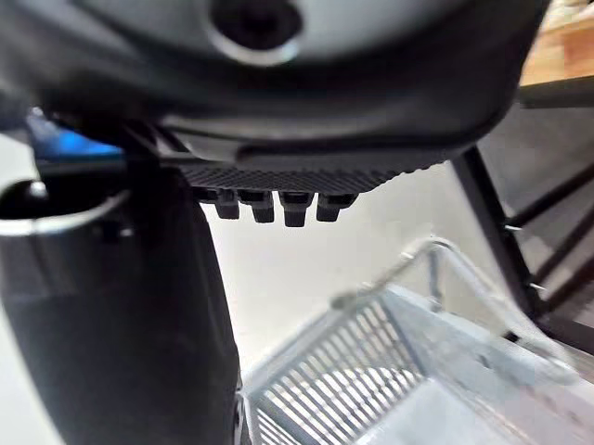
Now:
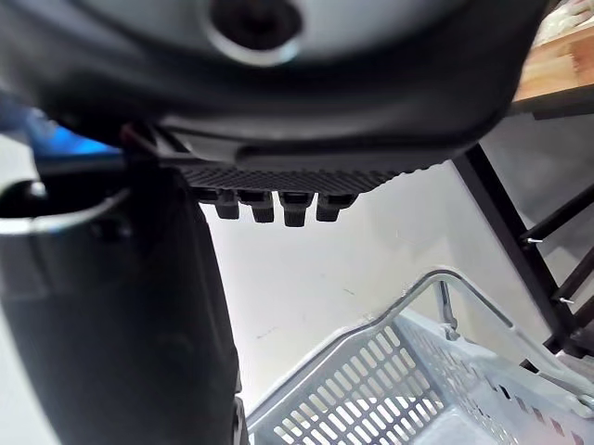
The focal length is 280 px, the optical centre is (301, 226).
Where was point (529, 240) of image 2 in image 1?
[508, 227]
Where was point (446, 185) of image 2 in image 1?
[435, 171]
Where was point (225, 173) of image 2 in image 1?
on the gripper
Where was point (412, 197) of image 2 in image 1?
[401, 180]
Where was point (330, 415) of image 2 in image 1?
[318, 382]
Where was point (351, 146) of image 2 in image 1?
on the gripper
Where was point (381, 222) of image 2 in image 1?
[370, 204]
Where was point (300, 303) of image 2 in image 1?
[288, 280]
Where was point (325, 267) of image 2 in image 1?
[313, 246]
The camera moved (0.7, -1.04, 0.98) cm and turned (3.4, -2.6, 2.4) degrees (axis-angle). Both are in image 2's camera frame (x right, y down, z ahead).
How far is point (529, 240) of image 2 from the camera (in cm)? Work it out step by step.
In image 1: (508, 227)
Lens distortion: small
With the camera's turn undone = (508, 227) rotated by (-3.4, 2.6, -2.4) degrees = (529, 235)
Parallax in y = 235 - 240 = -5 px, too small to triangulate
Depth ≈ 61.9 cm
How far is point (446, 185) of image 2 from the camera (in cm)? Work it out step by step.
In image 1: (435, 171)
Lens distortion: small
With the camera's turn undone = (435, 171) rotated by (-3.4, 2.6, -2.4) degrees = (447, 181)
Parallax in y = 181 - 185 = -4 px, too small to triangulate
Depth ≈ 64.4 cm
